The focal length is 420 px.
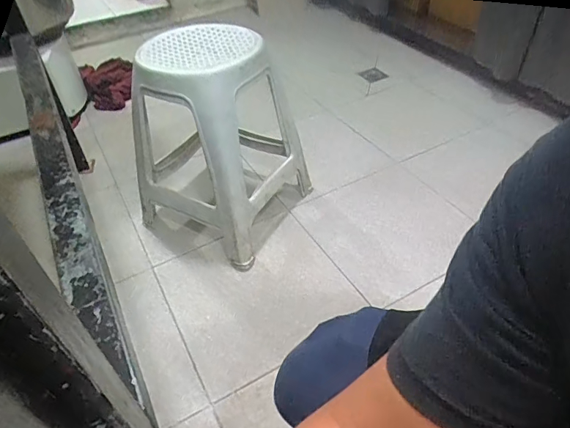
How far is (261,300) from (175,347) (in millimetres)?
208

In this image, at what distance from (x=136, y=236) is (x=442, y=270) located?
77.8 centimetres

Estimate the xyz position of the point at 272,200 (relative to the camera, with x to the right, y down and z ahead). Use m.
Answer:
(-0.033, -0.037, 1.146)

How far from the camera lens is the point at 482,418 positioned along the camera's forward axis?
0.714 ft

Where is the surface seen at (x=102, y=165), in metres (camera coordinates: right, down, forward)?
(-0.595, -0.159, 1.377)

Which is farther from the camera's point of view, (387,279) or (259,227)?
(259,227)

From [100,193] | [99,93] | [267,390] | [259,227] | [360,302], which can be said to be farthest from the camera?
[99,93]

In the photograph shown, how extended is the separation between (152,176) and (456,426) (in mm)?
937

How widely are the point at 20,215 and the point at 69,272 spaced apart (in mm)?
869

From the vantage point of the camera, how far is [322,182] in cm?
125.1

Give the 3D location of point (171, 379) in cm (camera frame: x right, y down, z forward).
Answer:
(-22.6, 32.8, 83.8)

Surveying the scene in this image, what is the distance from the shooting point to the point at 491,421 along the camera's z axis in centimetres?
21.6

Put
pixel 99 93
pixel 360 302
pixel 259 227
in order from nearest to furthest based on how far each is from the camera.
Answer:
pixel 360 302 < pixel 259 227 < pixel 99 93

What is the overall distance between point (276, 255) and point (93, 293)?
0.616 metres

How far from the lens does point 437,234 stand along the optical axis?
1091 millimetres

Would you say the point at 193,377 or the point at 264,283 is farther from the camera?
the point at 264,283

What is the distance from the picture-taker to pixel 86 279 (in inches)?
19.35

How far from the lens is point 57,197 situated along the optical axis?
1.965ft

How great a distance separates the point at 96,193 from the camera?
125.8 centimetres

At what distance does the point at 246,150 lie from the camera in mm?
1265

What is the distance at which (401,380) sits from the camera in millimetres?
247

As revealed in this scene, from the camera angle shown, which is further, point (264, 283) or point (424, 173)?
point (424, 173)

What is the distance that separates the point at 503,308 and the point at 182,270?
911mm
